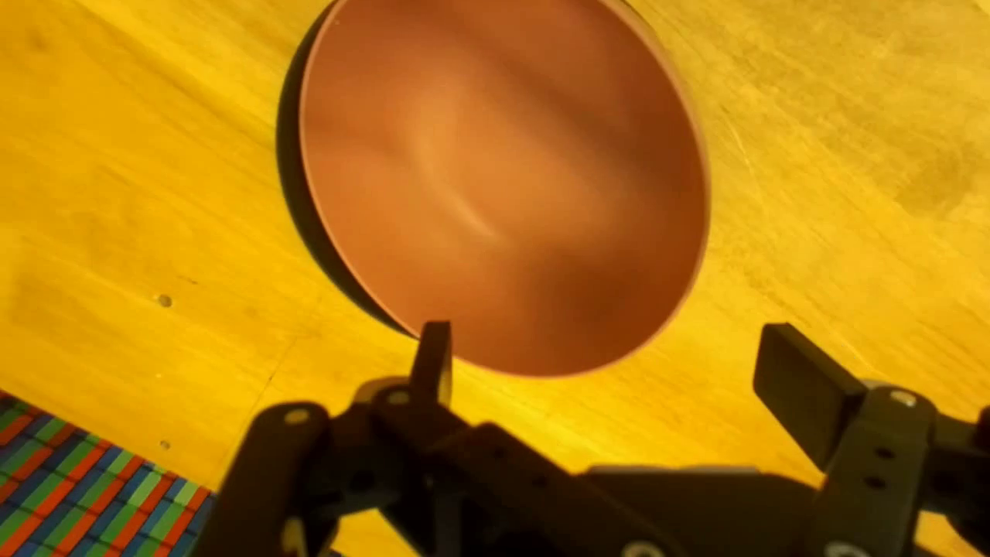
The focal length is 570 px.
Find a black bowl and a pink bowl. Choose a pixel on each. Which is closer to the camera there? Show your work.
Black bowl: at (297, 185), depth ≈ 25.9 cm
Pink bowl: at (503, 179), depth ≈ 29.7 cm
Comparison: 25.9 < 29.7
Closer: black bowl
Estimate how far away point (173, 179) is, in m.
0.321
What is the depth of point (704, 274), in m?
0.318
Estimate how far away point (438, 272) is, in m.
0.293
